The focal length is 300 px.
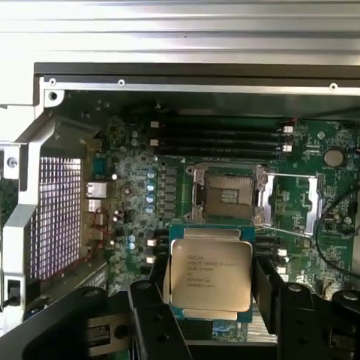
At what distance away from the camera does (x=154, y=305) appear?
8.9cm

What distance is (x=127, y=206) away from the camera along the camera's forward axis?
1.185 feet

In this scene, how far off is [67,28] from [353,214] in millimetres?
415

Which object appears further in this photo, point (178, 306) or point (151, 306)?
point (178, 306)

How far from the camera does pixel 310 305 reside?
8.9cm

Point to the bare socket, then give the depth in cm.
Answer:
[225, 196], 34.0 cm

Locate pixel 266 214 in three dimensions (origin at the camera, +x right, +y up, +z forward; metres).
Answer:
(0.099, -0.039, 0.334)

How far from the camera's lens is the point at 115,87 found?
0.668 ft

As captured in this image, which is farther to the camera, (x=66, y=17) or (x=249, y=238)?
(x=66, y=17)

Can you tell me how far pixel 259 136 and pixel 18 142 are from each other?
0.24 meters

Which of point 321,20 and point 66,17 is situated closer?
point 321,20

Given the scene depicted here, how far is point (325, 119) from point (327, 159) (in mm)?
45

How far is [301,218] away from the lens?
334mm

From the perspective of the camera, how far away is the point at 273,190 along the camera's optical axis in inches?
13.21

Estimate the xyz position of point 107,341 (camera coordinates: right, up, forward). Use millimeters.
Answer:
(-24, -53, 96)

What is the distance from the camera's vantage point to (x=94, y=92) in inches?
8.42

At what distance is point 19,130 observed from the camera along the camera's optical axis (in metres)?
0.22

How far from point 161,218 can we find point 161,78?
0.639 feet
